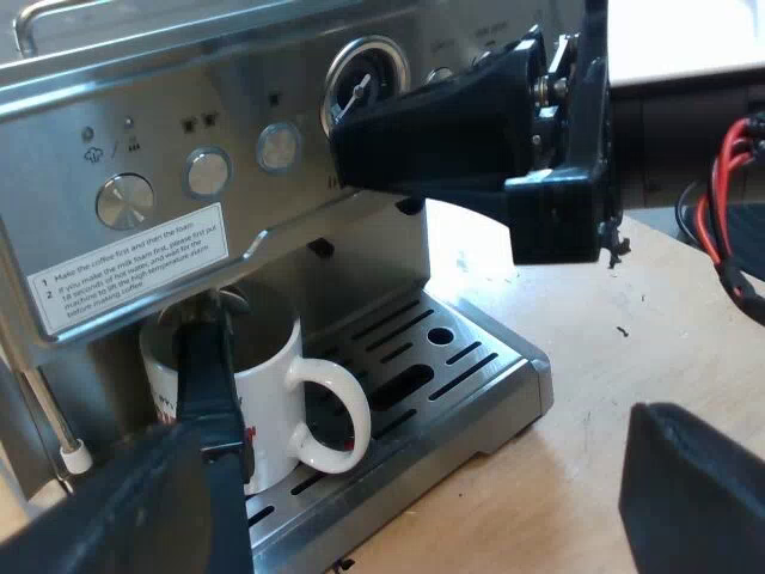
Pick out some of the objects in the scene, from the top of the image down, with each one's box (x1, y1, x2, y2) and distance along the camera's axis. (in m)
1. silver espresso machine: [0, 0, 581, 572], 0.233 m
2. white mug: [140, 283, 371, 494], 0.355 m

